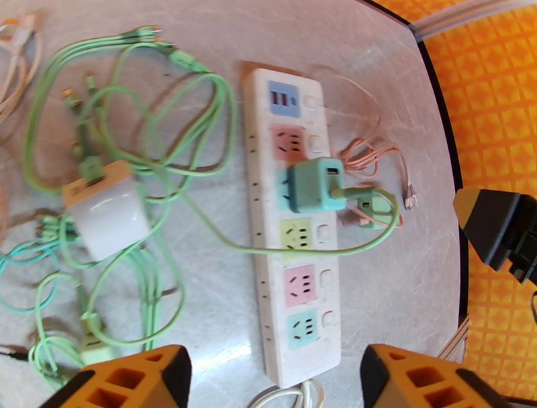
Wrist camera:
(1) The teal plug at (315, 184): which way does the white adapter at (107, 211) have to move to get there, right or left?
A) right
B) left
Solution: A
(2) Is advancing the gripper 100mm enough to take its fingertips past the white adapter at (107, 211)?
A) Yes
B) No
Solution: A
